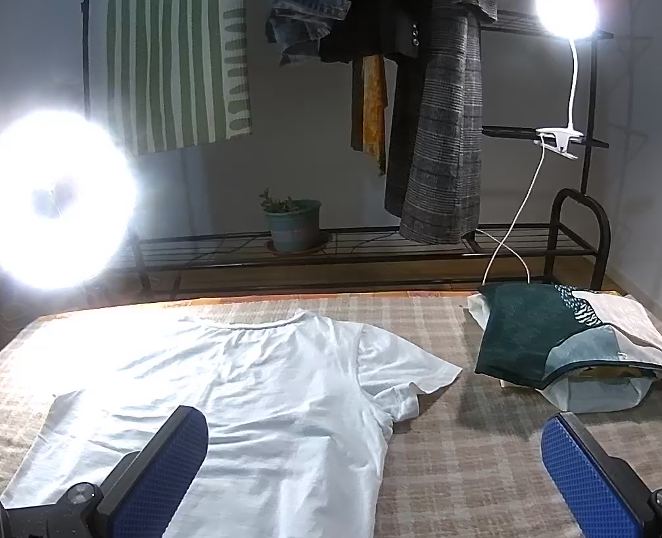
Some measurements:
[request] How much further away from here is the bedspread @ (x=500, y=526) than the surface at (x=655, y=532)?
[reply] 21.0 cm.
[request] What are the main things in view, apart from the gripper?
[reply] shirt, folded clothes, hanging garments, rack, potted plant, lamps
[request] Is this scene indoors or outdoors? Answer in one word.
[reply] Indoors
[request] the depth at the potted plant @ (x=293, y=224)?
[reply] 103.0 cm.
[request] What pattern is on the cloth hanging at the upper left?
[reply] green and white stripes
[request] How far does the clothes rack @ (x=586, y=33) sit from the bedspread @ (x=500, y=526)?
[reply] 87.9 cm.
